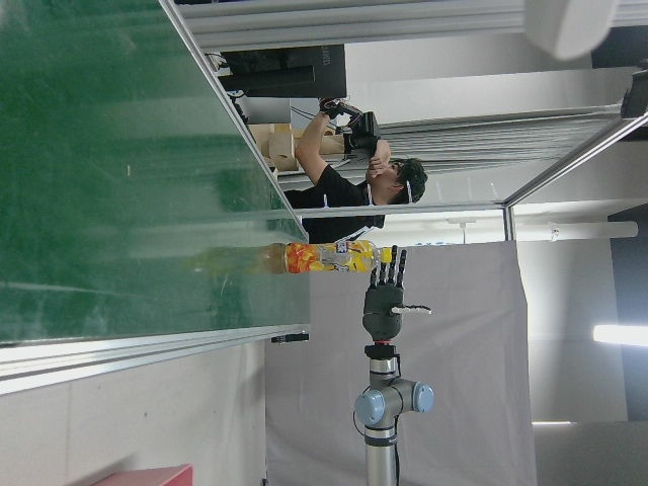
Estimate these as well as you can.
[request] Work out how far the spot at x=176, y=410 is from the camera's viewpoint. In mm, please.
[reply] 870
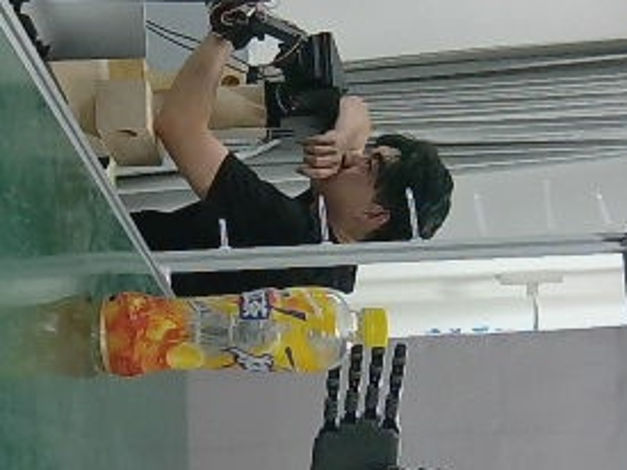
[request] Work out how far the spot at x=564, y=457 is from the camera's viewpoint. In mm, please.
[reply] 1685
